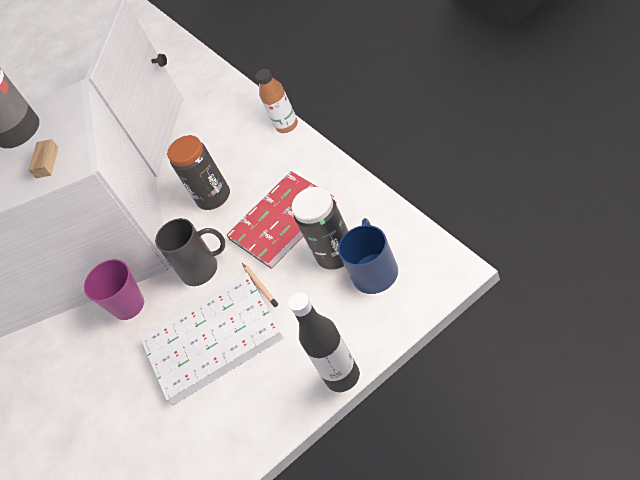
| direct distance the block at pixel (43, 158)–the mug at pixel (191, 256) | 30 centimetres |
| the book at pixel (271, 223) depth | 171 centimetres |
| the block at pixel (43, 158) distance from lens | 155 centimetres |
| the mug at pixel (191, 256) observed depth | 164 centimetres |
| direct distance the book at pixel (271, 223)–the jar at pixel (198, 172) | 17 centimetres |
| camera range to the point at (257, 471) | 144 centimetres |
| depth at the jar at pixel (198, 172) | 172 centimetres |
